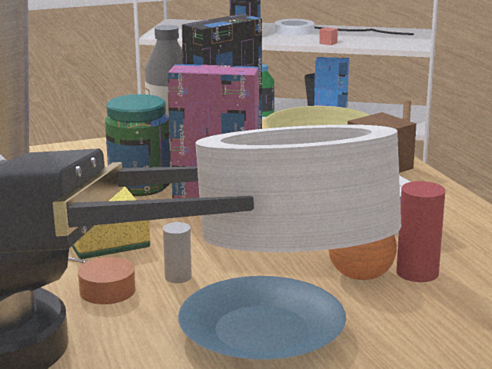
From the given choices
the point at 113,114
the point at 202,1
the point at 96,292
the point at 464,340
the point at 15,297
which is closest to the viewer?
the point at 15,297

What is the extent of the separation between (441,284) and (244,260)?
0.192 metres

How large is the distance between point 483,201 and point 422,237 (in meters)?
0.230

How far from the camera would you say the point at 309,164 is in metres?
0.419

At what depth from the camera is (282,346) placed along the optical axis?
0.765 meters

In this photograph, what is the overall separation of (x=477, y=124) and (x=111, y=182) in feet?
10.012

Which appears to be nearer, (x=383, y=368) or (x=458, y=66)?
(x=383, y=368)

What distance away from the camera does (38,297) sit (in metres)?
0.779

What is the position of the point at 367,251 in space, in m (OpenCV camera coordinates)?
(0.111, 0.061, 0.849)

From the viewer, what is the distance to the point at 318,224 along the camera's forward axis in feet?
1.391

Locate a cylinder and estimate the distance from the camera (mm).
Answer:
(177,252), 866 mm

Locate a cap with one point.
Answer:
(106, 280)

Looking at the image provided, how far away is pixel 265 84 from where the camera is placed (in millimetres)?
2651

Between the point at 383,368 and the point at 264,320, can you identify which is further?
the point at 264,320

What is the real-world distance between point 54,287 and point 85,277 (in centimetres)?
4.7

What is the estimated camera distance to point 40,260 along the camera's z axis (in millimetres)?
720

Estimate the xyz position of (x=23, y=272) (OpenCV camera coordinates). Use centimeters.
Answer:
(-17.0, 6.7, 71.2)

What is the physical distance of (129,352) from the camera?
2.508 feet

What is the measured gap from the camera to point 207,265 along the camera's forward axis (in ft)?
2.991
